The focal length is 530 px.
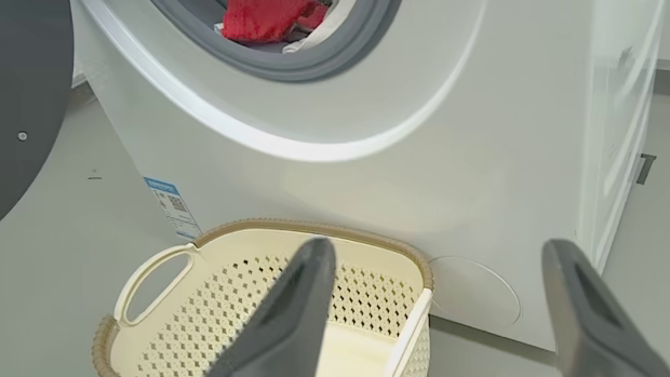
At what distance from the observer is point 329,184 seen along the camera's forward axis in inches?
21.62

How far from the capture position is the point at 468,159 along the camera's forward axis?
433 mm

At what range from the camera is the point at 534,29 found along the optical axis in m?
0.346

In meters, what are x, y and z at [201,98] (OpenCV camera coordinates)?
(-0.143, -0.096, 0.626)

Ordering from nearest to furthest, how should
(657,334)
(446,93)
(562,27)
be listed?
(562,27) < (446,93) < (657,334)

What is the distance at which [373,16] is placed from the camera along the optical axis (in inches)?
16.93

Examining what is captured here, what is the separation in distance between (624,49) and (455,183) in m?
0.177

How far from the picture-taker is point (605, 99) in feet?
1.245

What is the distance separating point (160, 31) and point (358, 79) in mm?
244

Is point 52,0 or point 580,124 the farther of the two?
point 52,0

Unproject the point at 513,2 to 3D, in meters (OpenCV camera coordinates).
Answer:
(0.116, -0.121, 0.345)

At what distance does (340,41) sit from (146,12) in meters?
0.244

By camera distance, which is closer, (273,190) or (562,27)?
(562,27)

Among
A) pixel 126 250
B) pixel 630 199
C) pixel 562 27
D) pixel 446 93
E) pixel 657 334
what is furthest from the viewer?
pixel 126 250

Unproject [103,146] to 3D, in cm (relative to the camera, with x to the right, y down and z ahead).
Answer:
(-50.4, -8.8, 127.2)

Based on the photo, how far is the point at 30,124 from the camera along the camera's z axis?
547mm

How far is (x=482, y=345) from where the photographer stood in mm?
571

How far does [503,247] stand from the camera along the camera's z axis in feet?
1.526

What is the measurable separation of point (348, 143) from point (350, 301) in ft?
0.649

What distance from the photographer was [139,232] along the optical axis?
0.947 meters

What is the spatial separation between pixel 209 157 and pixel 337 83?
0.721ft

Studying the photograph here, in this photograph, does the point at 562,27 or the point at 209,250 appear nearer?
the point at 562,27

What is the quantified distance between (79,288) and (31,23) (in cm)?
44.6
